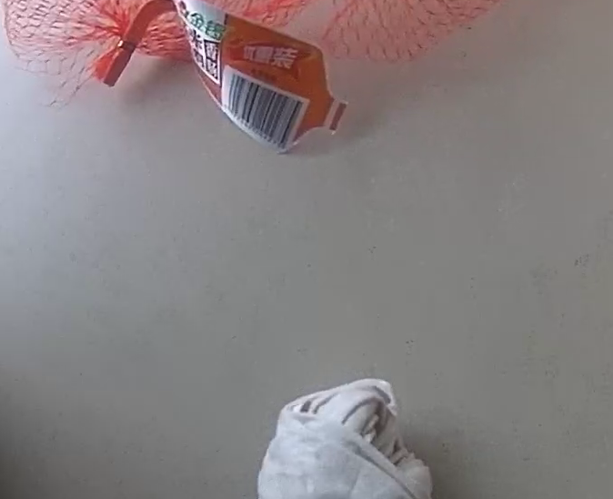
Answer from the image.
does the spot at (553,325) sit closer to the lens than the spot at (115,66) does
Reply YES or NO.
YES.
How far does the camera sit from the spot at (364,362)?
Looking through the camera, the spot at (364,362) is about 7.7 inches away.
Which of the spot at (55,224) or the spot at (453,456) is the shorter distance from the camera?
Comparing how far the spot at (55,224) and the spot at (453,456) are from the camera, the nearer is the spot at (453,456).
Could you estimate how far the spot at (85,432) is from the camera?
The spot at (85,432) is at a depth of 7.9 inches.
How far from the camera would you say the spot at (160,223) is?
The distance from the camera to the spot at (160,223) comes out to 8.5 inches.
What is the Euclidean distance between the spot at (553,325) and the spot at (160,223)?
Straight-line distance, the spot at (553,325) to the spot at (160,223): 5.0 inches.
